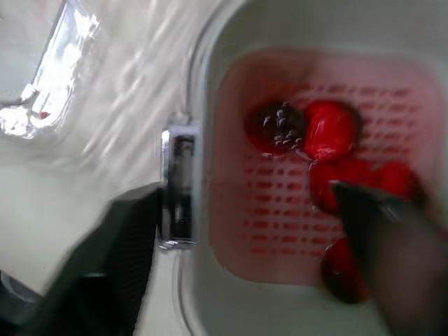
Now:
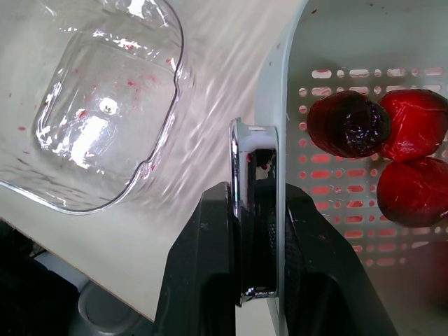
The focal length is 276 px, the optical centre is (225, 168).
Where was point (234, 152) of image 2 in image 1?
moved
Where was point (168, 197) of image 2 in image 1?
[91, 156]
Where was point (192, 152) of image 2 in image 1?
[127, 94]
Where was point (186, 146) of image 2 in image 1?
[119, 85]
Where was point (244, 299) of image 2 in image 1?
on the gripper
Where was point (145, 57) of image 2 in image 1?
out of view
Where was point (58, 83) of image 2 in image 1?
out of view
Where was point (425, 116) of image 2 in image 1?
moved
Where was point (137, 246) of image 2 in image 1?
[49, 220]
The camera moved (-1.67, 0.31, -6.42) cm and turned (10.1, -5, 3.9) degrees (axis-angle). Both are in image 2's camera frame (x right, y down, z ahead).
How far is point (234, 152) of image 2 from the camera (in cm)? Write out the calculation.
In image 1: it moved, so can't triangulate
Estimated depth: about 6.9 cm
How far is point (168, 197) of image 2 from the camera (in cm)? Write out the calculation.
In image 1: (91, 156)
Lens distortion: small
Corrected for the turn = (91, 156) rotated by (-10.1, 5, -3.9) degrees = (120, 213)
Shift in x = 120 - 168 = -48 px
Pixels from centre = 120 - 225 = -105 px
Depth = (focal length * move right - pixels from centre * move ahead) / shift = (276 * (-1.67) - (-105) * (-6.42)) / (-48) = (-460.92 - 674.1) / (-48) = -1135.02 / (-48) = 23.6 cm
